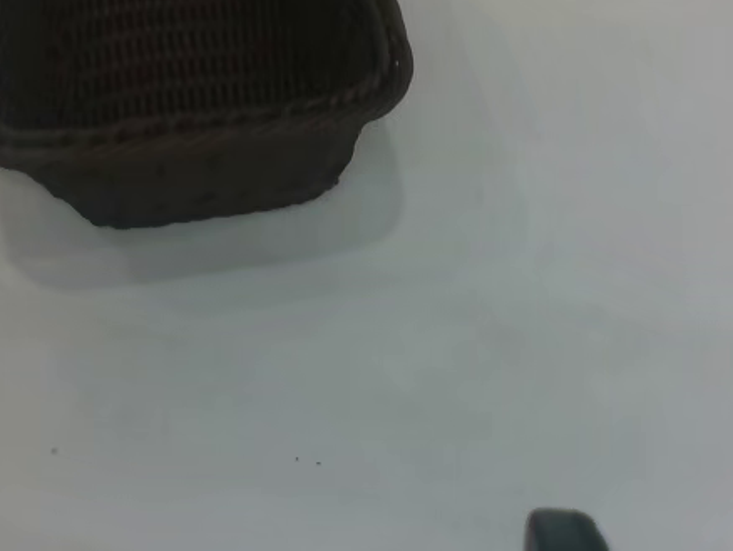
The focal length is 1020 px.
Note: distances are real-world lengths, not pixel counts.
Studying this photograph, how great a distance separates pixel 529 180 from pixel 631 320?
0.10 meters

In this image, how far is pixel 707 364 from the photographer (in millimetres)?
502

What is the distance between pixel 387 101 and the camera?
1.472 feet

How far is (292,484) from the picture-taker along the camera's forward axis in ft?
1.48

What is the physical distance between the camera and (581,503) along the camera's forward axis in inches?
17.97

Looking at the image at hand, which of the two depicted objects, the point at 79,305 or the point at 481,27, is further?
the point at 481,27

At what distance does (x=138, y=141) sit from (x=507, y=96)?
0.25 metres

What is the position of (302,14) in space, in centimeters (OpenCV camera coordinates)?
(-3.6, -14.4, 57.3)

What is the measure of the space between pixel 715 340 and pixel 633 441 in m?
0.07

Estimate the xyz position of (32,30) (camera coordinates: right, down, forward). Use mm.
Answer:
(-177, -129, 549)

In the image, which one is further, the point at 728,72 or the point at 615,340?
the point at 728,72

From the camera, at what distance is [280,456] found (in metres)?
0.46

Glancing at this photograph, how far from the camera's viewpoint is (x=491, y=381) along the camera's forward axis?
1.599 feet

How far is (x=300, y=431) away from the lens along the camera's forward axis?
465mm

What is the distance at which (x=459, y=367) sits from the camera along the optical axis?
0.49m

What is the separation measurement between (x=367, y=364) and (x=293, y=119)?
0.404 feet

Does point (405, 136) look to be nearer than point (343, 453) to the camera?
No
